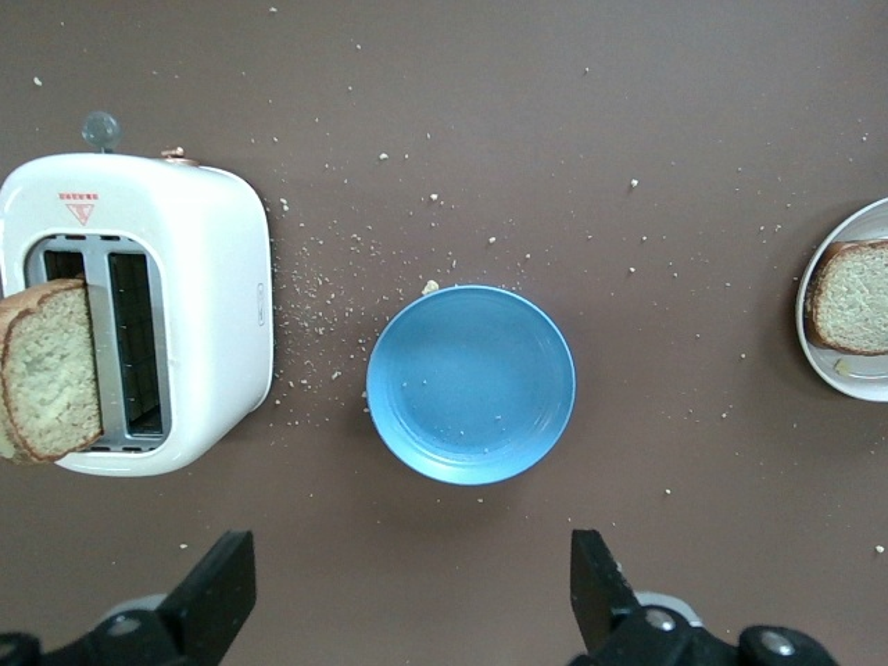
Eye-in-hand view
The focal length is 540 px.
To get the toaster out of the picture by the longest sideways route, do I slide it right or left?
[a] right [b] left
a
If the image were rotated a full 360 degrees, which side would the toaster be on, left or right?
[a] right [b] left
b
